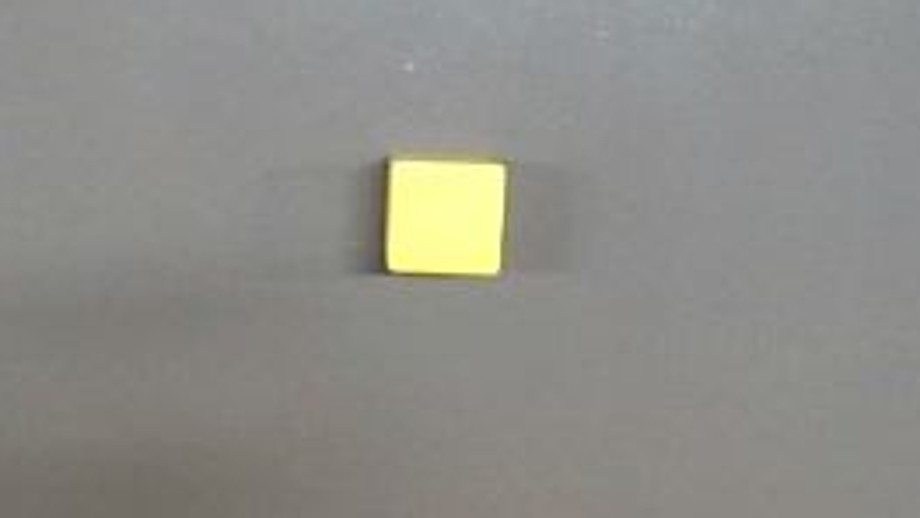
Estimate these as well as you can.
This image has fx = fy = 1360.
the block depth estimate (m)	0.615
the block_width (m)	0.055
